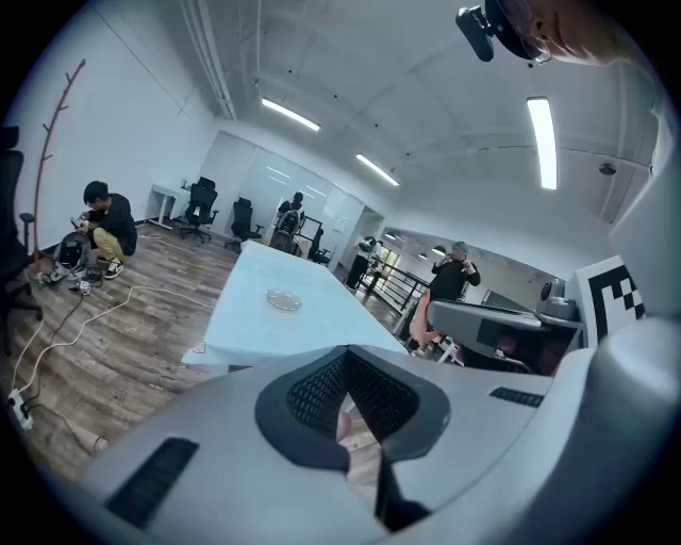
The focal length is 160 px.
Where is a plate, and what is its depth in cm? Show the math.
Location: (282, 300)
Edge pixels: (266, 296), (300, 305)
Size in the image = √((300 - 266)² + (305 - 296)²) = 35 px
Actual size ≈ 14.2 cm
Depth = focal length · actual size / size in the image = 160 · 14.2 / 35 = 64.9 cm
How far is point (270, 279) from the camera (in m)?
0.786
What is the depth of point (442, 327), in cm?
13.5
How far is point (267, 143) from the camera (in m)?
2.875
